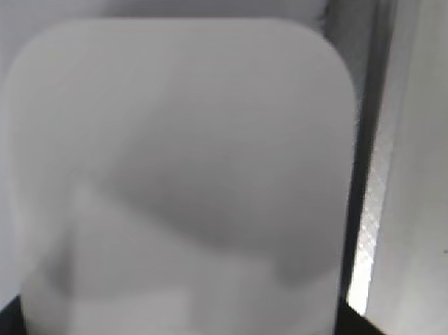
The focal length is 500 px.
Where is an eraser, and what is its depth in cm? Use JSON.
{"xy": [179, 192], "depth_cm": 9.1}
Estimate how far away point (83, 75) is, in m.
0.086
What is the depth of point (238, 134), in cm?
8.8
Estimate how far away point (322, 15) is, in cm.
10.6
